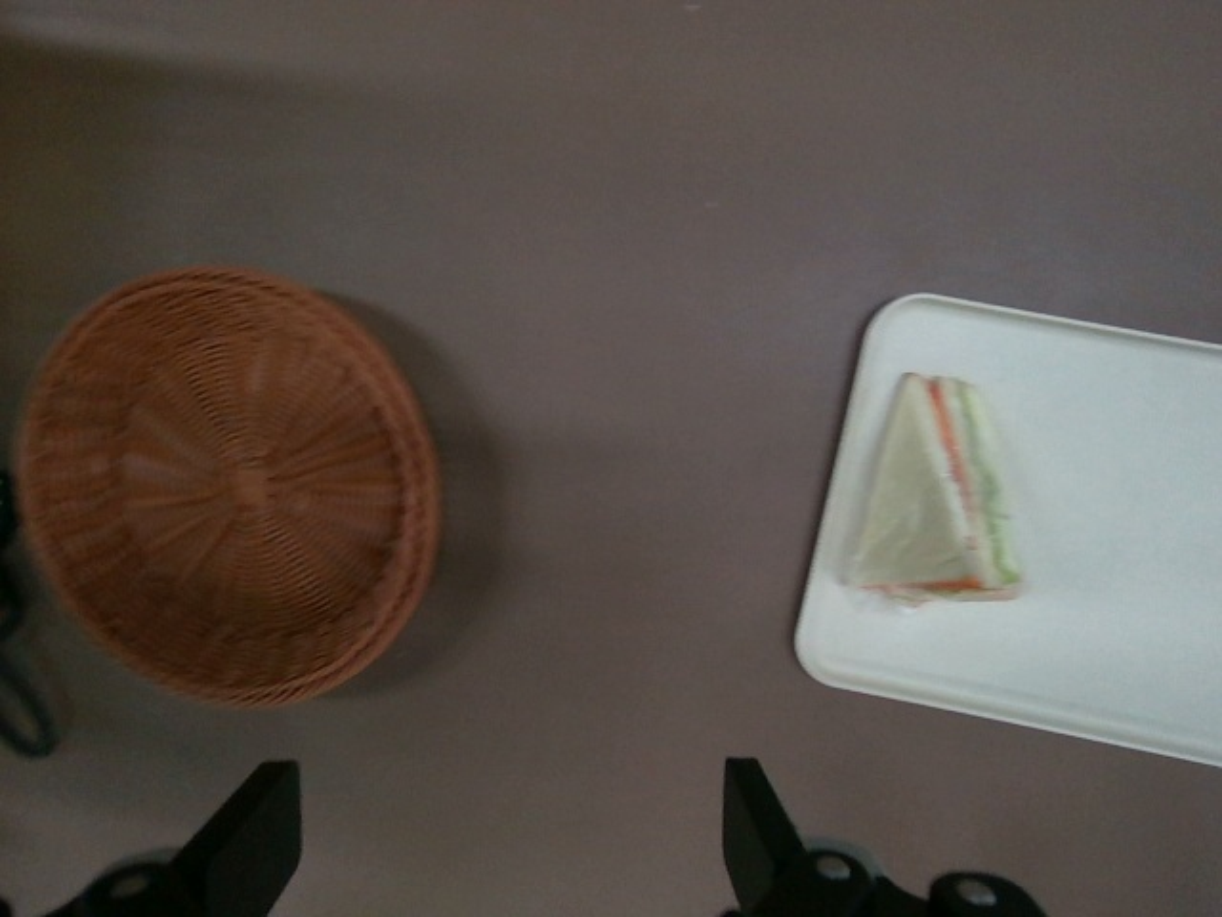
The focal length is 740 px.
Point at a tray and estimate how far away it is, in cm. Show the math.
Position in the image: (1108, 575)
Opposite edges: (1003, 720), (1084, 323)
Size in the image = √((1084 - 1003)² + (720 - 323)²) = 405 px
True size ≈ 26.7 cm
Depth = focal length × true size / size in the image = 740 × 26.7 / 405 = 48.8 cm
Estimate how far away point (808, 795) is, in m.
0.52
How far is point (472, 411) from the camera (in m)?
0.51
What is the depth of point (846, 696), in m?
0.51
